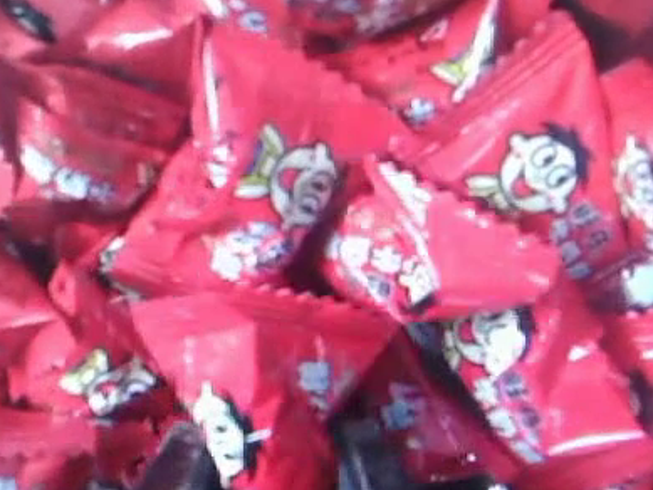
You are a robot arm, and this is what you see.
1. camera to pixel [156, 49] distance pls
[A] 233mm
[B] 121mm
B
2. Estimate the distance from the camera to pixel [447, 9].
[A] 183mm
[B] 117mm
B
3. distance camera pixel [601, 440]
[A] 113mm
[B] 206mm
A
4. Estimate depth: pixel [282, 15].
[A] 54mm
[B] 26mm
[C] 115mm
C
5. How far from the camera would you say pixel [482, 22] is?
[A] 208mm
[B] 115mm
B
6. In this picture, how far from the camera is pixel [5, 108]?
[A] 115mm
[B] 528mm
[C] 247mm
A
